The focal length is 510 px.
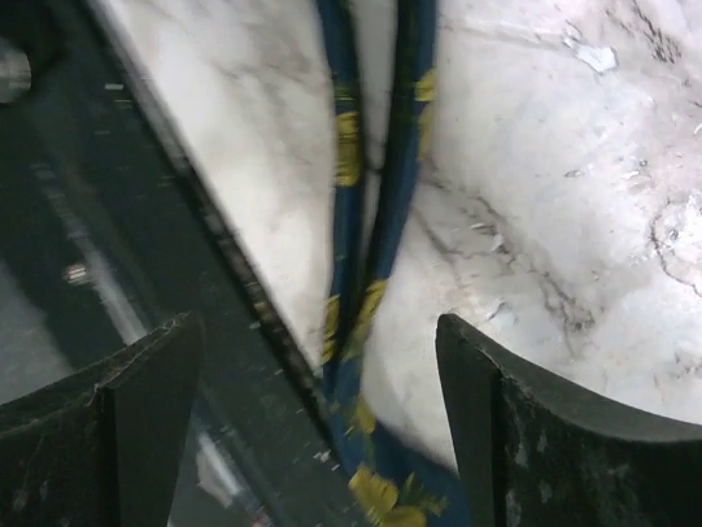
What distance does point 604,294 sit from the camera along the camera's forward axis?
18.8 centimetres

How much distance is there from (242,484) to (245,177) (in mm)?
166

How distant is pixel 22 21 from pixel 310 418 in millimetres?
221

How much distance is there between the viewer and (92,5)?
0.685 ft

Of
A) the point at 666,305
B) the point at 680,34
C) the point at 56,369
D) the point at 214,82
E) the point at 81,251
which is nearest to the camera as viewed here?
the point at 680,34

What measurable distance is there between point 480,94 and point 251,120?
9.0cm

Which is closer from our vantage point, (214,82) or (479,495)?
(479,495)

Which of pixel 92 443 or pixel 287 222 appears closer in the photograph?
pixel 92 443

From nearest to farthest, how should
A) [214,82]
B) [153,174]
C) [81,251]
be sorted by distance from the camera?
[214,82], [153,174], [81,251]

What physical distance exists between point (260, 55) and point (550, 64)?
0.106m

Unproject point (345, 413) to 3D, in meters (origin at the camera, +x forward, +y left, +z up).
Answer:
(0.219, 0.002, -0.064)

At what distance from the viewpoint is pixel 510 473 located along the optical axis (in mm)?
84

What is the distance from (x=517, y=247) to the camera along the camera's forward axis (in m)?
0.192

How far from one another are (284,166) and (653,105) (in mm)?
133

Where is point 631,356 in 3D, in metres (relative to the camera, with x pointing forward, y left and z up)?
(0.193, -0.105, -0.035)

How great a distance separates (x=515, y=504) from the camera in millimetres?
82

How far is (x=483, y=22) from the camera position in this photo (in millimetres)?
171

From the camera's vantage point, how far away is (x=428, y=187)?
0.194m

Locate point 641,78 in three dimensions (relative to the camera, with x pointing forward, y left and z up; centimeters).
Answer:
(16.4, -9.3, 6.0)

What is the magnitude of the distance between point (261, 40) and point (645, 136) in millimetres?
141

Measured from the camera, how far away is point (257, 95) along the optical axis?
20.1cm

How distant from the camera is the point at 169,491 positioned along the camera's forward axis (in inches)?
4.64

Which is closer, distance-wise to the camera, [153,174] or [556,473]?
[556,473]
